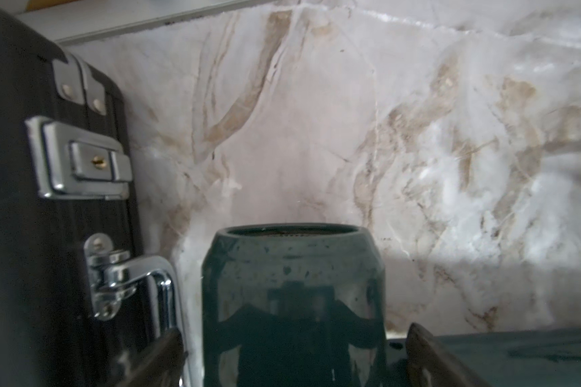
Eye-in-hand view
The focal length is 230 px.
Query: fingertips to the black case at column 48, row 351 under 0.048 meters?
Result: no
